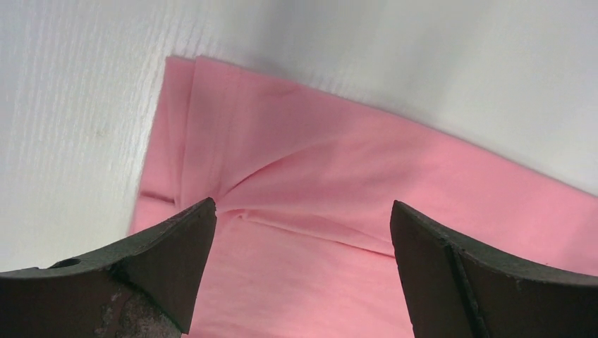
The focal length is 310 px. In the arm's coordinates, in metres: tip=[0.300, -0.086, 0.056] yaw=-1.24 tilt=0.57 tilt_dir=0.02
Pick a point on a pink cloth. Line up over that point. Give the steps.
Pink cloth: at (304, 160)
Where the gripper would land: (287, 173)
Offset right in the image ≈ 0.011 m
Offset up in the image ≈ 0.009 m
Image right, in the arm's axes = (cos(yaw), sin(yaw)) = (cos(-1.24), sin(-1.24)) = (0.325, -0.946)
Image up, in the arm's axes = (-sin(yaw), cos(yaw)) = (0.946, 0.325)
Move = offset right × image right + offset up × image up = 0.011 × (0.325, -0.946) + 0.009 × (0.946, 0.325) = (0.012, -0.007) m
Goal = tip + move = (0.300, -0.086) + (0.012, -0.007) = (0.312, -0.093) m
Distance to move = √(0.012² + (-0.007)²) = 0.014 m
Lined up before moving (within 0.02 m)? 0.014 < 0.02, so yes
